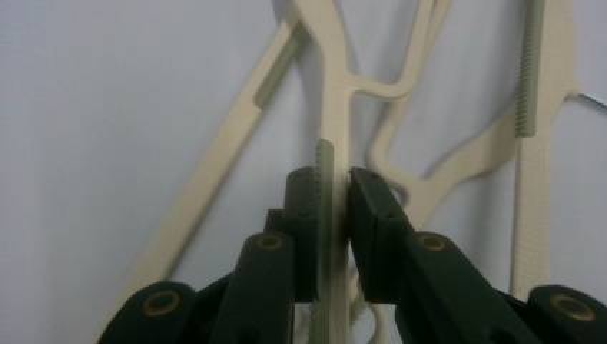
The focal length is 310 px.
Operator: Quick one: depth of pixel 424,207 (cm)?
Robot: 12.5 centimetres
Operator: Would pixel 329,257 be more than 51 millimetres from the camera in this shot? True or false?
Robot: true
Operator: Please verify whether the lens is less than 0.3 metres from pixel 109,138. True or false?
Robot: true
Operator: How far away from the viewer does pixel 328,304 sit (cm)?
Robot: 8.6 centimetres
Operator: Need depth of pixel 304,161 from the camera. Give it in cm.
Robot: 12.8 centimetres
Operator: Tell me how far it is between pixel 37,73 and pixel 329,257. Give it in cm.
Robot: 14.0 centimetres
